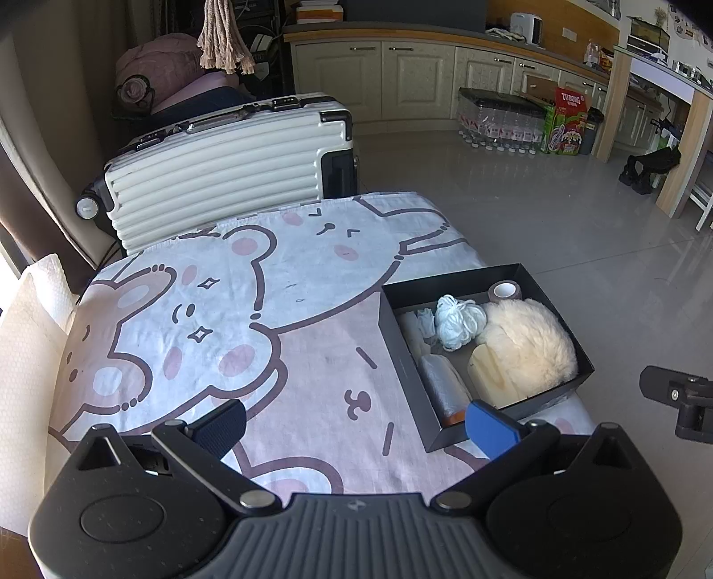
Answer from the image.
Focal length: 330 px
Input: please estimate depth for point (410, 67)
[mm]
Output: Point (410, 67) sits about 1093 millimetres away.
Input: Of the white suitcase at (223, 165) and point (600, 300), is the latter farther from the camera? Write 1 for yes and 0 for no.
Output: 1
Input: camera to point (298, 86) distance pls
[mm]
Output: I'd estimate 1069 millimetres.
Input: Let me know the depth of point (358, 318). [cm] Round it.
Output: I'd estimate 43 centimetres.
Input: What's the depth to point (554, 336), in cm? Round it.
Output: Close to 31 centimetres.
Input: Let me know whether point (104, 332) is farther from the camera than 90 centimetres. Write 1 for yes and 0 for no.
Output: 0
